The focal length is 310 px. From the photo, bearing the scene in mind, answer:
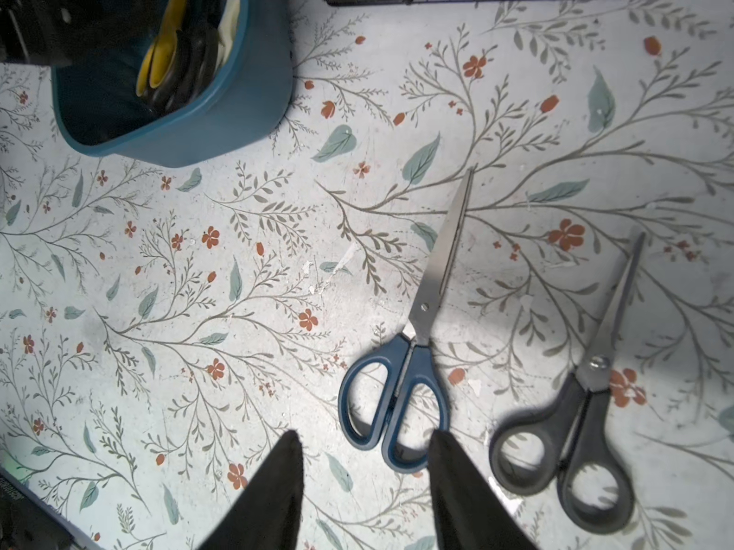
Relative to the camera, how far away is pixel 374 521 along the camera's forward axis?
196mm

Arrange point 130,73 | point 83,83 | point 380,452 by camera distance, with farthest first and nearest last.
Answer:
point 130,73 > point 83,83 > point 380,452

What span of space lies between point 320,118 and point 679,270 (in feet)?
0.722

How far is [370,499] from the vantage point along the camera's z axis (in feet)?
0.650

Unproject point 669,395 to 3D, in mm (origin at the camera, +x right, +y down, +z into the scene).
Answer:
(146, 54, 149)

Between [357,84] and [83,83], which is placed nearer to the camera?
[357,84]

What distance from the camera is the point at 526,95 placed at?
17.4cm

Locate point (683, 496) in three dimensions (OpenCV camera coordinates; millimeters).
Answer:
(149, 97, 147)

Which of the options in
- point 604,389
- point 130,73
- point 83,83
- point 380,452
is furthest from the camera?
point 130,73

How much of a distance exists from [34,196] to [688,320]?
0.544 m

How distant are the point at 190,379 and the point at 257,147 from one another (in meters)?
0.177

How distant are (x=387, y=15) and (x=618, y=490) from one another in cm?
28.4

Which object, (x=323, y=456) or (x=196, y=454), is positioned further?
(x=196, y=454)

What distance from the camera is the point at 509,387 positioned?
0.568ft

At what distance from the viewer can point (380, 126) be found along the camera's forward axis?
0.202 metres

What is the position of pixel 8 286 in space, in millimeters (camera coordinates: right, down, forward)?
(-386, 11, 338)

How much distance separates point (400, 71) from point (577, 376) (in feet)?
0.640

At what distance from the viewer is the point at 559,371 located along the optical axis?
0.165 metres

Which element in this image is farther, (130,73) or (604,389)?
(130,73)

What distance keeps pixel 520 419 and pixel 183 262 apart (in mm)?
262

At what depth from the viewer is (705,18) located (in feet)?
0.486

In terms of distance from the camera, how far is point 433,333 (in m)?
0.188

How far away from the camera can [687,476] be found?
14.6 cm
